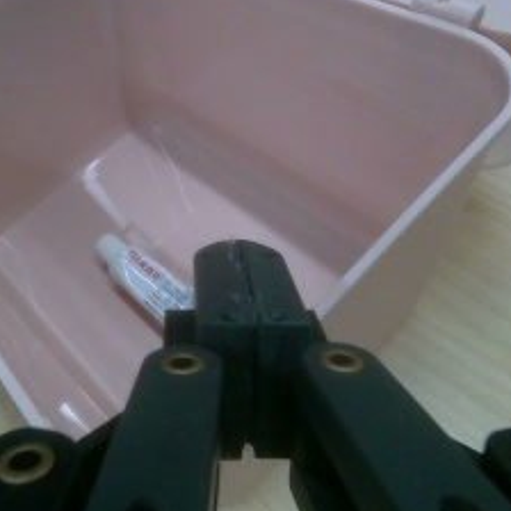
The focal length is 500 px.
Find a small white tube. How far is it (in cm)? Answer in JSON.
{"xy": [142, 279], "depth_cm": 24.7}
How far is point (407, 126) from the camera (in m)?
0.184
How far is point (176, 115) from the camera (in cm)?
30.6
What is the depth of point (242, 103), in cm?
25.5
